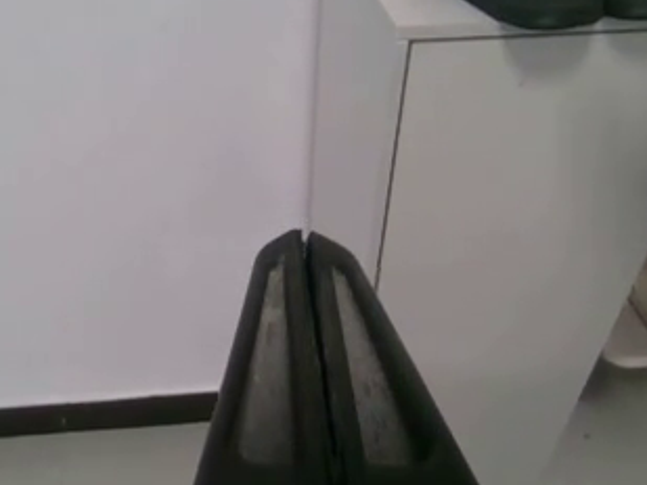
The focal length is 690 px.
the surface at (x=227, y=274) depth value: 806 mm
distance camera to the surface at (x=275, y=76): 670 mm
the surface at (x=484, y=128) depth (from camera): 449 mm
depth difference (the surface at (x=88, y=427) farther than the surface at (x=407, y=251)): 413 mm
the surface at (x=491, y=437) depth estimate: 687 mm
